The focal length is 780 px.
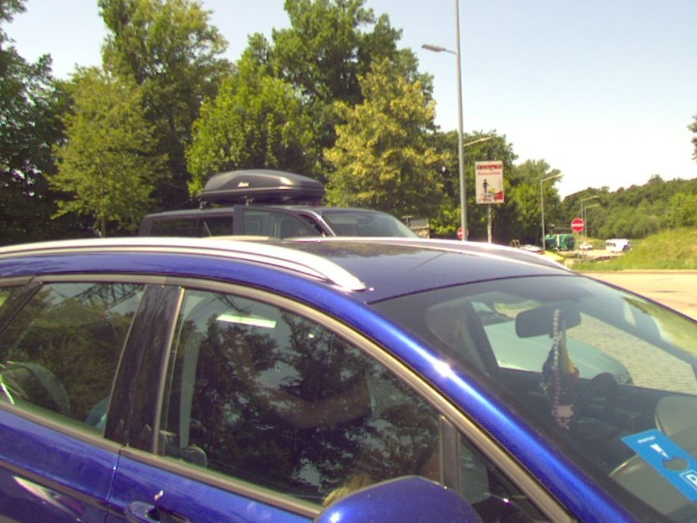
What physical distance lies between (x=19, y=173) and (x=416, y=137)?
26.1 m

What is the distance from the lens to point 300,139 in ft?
122

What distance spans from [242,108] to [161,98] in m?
10.2

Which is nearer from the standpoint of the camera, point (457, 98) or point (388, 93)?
point (388, 93)

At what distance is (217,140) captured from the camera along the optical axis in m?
34.9

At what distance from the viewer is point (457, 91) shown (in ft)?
88.9

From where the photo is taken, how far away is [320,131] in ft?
225

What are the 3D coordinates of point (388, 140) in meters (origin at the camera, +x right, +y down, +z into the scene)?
(1.22, -3.63, 24.04)

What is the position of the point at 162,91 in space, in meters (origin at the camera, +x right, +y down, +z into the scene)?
(-11.36, -10.11, 47.40)

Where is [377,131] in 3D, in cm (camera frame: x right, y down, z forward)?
(91, -387, 2377)

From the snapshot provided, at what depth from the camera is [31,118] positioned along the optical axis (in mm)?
38520

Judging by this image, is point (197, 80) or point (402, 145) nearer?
point (402, 145)

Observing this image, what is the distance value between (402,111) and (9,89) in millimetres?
24928

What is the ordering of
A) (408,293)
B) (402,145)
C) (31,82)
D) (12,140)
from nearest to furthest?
(408,293) → (402,145) → (12,140) → (31,82)

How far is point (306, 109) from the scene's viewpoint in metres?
69.4

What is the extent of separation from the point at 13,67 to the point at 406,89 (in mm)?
27517

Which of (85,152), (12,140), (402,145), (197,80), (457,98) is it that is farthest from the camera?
(197,80)

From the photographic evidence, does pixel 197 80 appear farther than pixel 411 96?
Yes

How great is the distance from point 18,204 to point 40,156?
2.52 meters

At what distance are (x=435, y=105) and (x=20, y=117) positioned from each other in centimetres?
2391

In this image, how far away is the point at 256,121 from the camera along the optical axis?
116 ft

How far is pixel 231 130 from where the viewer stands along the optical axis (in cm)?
3460

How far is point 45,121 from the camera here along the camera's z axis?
3897 cm
